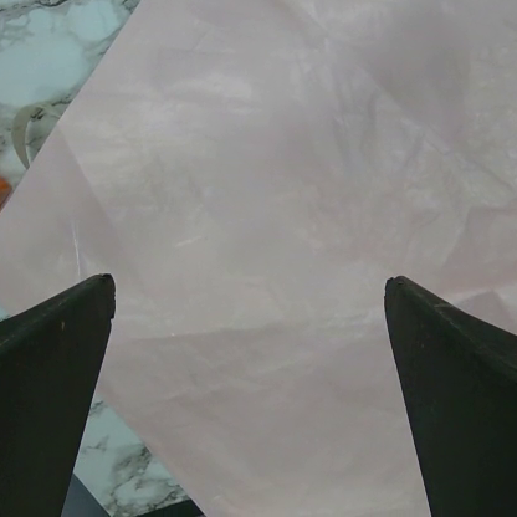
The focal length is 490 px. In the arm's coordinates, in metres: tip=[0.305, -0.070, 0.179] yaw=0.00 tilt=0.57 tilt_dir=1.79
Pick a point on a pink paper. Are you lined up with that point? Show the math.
Pink paper: at (339, 144)
Spot straight below the gripper: (293, 173)
Gap right in the image ≈ 0.027 m
Gap up in the image ≈ 0.019 m
Image right, in the arm's axes = (cos(yaw), sin(yaw)) = (cos(0.00), sin(0.00)) = (1.000, 0.000)
Image up, in the arm's axes = (-sin(yaw), cos(yaw)) = (0.000, 1.000)
Move = gap right * image right + gap up * image up = 0.027 * (1.000, 0.000) + 0.019 * (0.000, 1.000) = (0.027, 0.019) m
Target = tip + move = (0.305, -0.070) + (0.027, 0.019) = (0.332, -0.051) m
Distance to move = sqrt(0.027^2 + 0.019^2) = 0.033 m
Lined up (within 0.02 m)? 0.033 >= 0.02, so no
